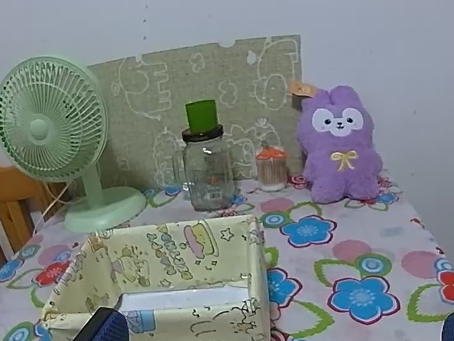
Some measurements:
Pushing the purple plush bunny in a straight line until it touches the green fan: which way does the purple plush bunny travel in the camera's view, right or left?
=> Left
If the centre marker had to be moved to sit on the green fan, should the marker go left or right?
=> Left
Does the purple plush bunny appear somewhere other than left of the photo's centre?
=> Yes
